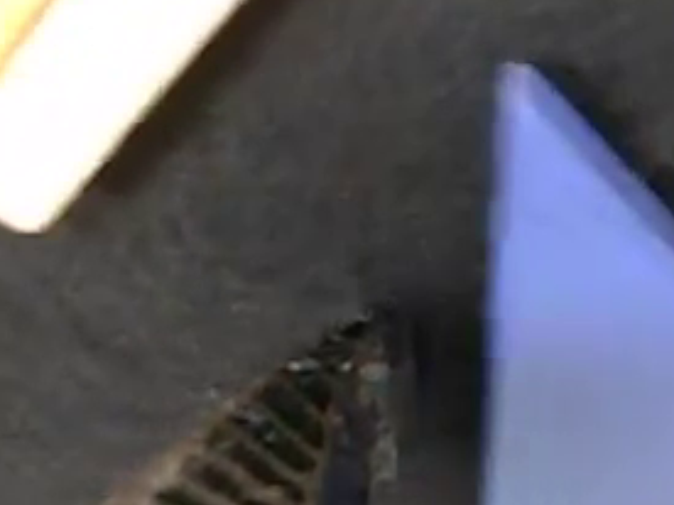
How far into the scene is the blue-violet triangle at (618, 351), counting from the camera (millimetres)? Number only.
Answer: 103
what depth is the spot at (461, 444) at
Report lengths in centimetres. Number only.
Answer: 12.1
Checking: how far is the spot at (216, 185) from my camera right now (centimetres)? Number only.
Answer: 10.9
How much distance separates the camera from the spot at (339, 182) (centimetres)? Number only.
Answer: 10.6
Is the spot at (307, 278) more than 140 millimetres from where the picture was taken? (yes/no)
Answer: no
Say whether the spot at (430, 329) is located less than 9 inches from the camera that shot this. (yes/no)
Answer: yes
